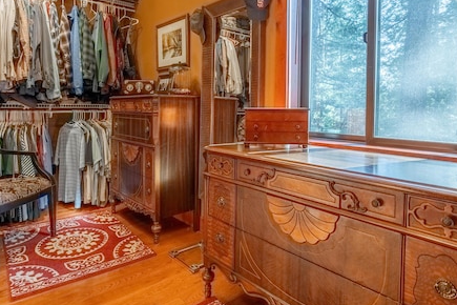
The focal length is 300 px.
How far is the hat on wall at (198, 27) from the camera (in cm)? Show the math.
Edges: (200, 8), (201, 43)
True span ≈ 28.6 cm
Span in the image = sqrt((201 - 200)^2 + (43 - 8)^2) = 35 px
Depth = focal length * true span / span in the image = 300 * 28.6 / 35 = 245.1 cm
